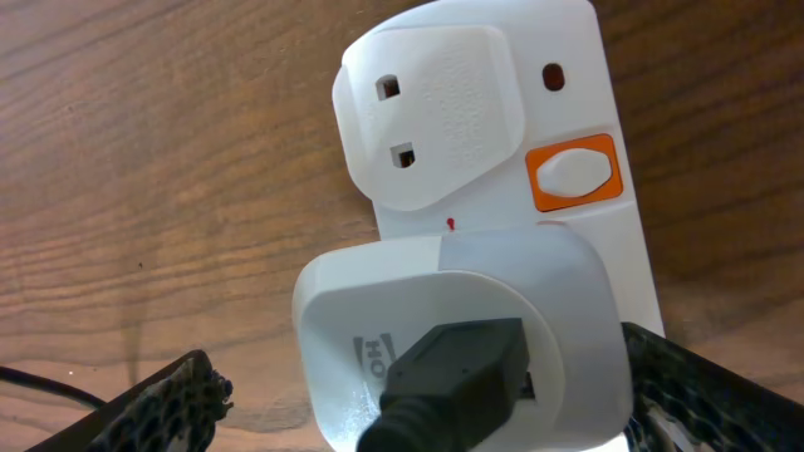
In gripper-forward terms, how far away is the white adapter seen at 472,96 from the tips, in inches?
Roughly 1.3 in.
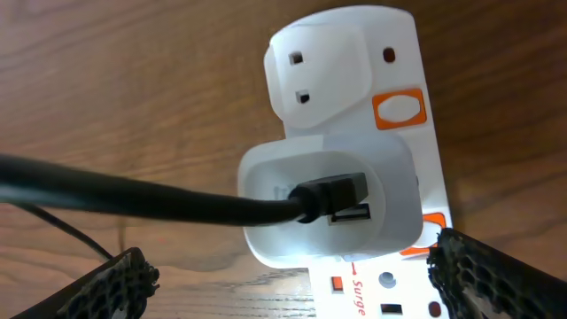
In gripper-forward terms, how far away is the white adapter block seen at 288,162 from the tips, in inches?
Roughly 0.9 in.
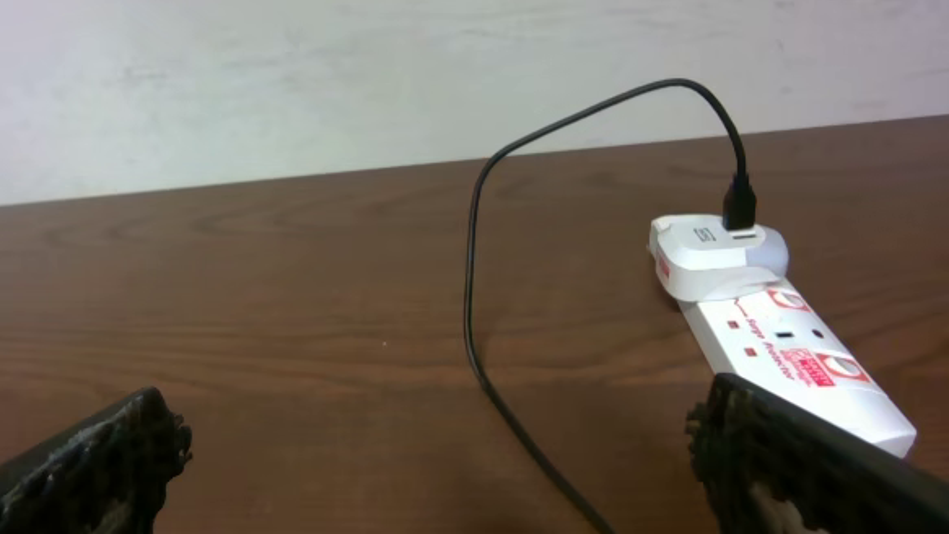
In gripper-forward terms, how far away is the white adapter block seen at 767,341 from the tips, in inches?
Roughly 6.5 in.
